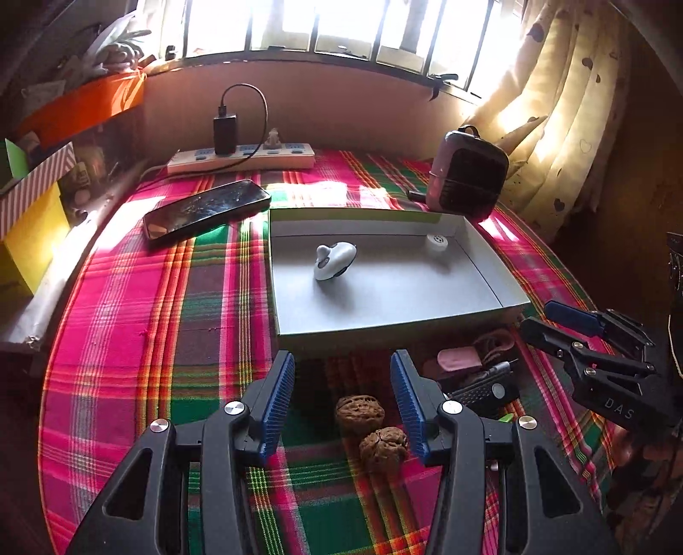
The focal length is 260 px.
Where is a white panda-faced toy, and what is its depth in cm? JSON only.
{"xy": [333, 259], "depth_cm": 21.7}
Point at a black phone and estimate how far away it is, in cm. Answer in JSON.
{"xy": [195, 214], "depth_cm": 25.8}
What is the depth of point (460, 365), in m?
0.171
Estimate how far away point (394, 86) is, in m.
0.460
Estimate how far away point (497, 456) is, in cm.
6.1
